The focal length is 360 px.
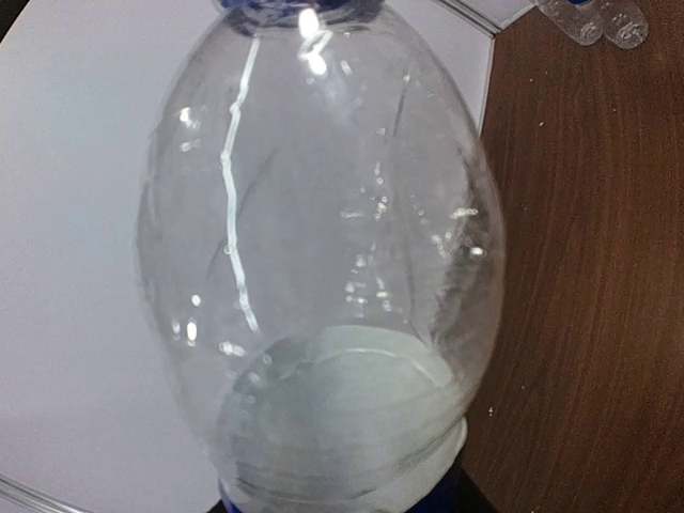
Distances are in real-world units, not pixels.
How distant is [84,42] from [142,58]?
5.21 inches

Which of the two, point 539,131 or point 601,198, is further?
point 539,131

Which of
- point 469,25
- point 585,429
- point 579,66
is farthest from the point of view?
point 469,25

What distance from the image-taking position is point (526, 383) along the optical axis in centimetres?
36.5

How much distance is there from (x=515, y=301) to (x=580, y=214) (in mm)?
138

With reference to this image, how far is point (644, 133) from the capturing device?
28.4 centimetres

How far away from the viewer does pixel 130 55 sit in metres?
0.454

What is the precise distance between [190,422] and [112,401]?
129 mm

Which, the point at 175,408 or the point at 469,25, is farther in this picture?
the point at 469,25

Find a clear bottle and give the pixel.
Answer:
(321, 235)

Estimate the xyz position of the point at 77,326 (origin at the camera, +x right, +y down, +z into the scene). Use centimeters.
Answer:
(-41.2, 8.9, 42.9)

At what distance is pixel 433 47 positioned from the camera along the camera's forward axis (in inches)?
24.87

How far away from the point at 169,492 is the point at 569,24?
3.094ft

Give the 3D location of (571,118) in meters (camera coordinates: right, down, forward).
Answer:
(0.304, -0.206, 0.403)

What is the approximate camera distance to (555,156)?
0.420 metres

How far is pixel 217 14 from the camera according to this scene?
0.500m

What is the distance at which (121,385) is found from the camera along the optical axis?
1.470 ft

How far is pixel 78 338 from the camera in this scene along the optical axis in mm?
429
